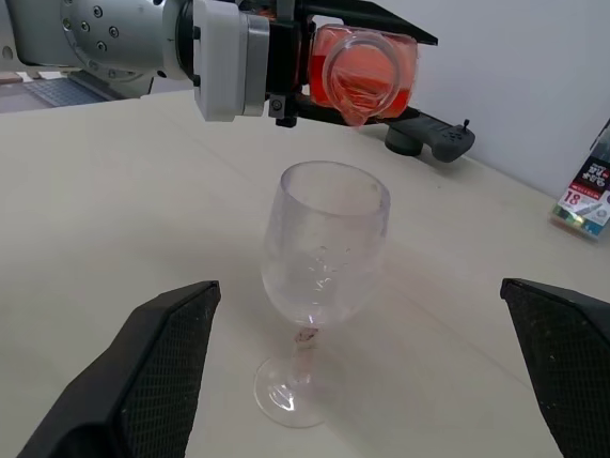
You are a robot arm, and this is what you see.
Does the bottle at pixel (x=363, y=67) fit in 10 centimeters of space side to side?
yes
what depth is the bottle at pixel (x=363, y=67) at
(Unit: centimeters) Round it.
Approximately 20 centimeters.
